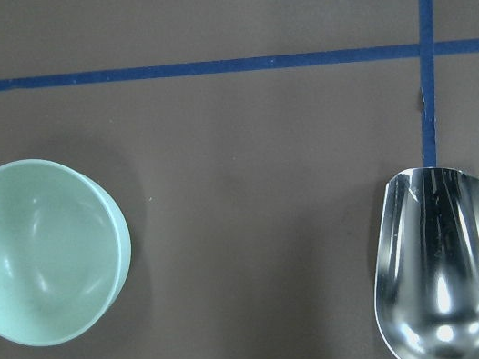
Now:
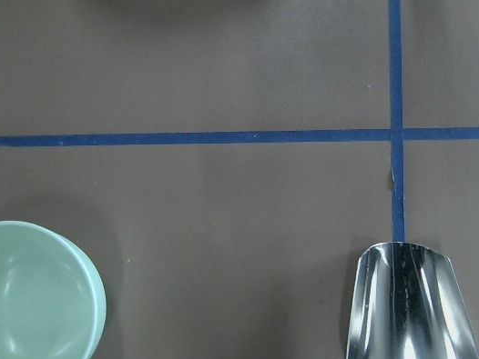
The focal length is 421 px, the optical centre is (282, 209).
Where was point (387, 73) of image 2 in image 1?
out of view
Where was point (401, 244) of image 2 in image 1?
[432, 169]
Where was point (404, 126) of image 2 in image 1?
[435, 40]
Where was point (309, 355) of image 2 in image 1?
[336, 288]
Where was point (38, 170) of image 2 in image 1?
[54, 111]
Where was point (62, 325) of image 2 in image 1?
[90, 264]
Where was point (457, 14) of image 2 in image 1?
out of view
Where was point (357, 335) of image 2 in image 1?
[386, 266]
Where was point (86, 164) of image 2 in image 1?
[101, 101]
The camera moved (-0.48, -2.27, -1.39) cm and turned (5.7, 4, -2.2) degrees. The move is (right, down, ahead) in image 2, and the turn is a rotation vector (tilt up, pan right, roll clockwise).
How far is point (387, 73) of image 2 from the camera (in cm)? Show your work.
Same point in image 1: out of view, so can't triangulate
Estimated depth ~ 35.3 cm
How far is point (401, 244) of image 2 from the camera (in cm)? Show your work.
Same point in image 1: (432, 169)
Lens distortion: small
With the camera's turn undone = (432, 169) rotated by (-5.7, -4, 2.2) degrees = (400, 216)
Disparity in y = 216 - 244 = -28 px
Pixels from centre = 216 - 209 = 7 px
Depth = (focal length * move down - pixels from centre * move ahead) / disparity = (421 * (-2.27) - 7 * (-1.39)) / (-28) = (-955.67 - (-9.73)) / (-28) = -945.94 / (-28) = 33.8 cm
